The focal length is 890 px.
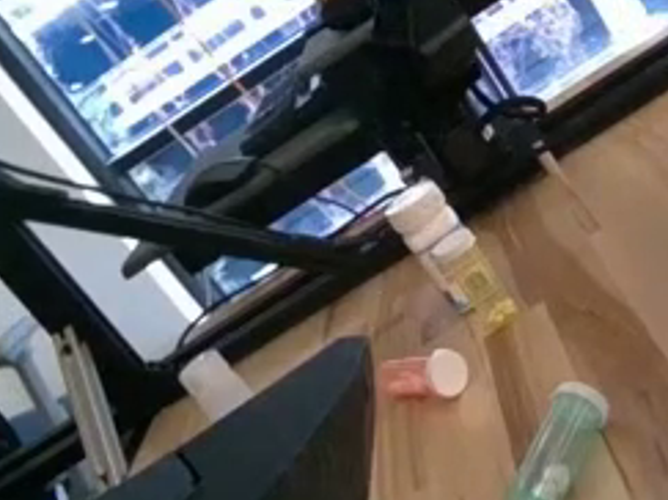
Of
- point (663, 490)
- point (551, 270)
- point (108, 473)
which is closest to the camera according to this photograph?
point (663, 490)

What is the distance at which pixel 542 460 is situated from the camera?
0.392 meters

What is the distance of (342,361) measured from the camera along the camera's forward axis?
0.098 metres

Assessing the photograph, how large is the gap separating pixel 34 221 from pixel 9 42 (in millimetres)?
2610

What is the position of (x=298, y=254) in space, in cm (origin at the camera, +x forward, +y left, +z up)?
(77.1, 2.7, -0.3)

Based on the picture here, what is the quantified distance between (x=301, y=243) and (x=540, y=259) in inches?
9.84

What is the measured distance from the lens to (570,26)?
9.190 ft

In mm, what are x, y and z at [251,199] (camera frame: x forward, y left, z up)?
(1070, 91, 60)

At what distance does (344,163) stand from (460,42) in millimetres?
380

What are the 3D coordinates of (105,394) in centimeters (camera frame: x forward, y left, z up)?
(80.0, 18.8, -12.2)

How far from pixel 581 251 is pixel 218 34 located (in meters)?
2.772

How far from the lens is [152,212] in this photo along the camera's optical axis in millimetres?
772

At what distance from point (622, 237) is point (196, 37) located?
280.9cm

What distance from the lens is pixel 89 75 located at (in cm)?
322.4

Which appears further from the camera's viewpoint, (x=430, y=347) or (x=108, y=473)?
(x=108, y=473)

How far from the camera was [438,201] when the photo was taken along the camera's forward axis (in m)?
0.527

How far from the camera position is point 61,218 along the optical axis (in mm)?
765

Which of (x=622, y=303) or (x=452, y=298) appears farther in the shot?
(x=452, y=298)

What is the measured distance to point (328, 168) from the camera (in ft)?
3.505

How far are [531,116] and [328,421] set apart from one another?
69.9cm

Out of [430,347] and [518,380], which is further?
[430,347]

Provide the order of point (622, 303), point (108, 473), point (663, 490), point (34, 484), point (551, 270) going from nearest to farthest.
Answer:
point (663, 490)
point (622, 303)
point (551, 270)
point (108, 473)
point (34, 484)

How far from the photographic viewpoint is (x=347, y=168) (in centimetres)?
106.7
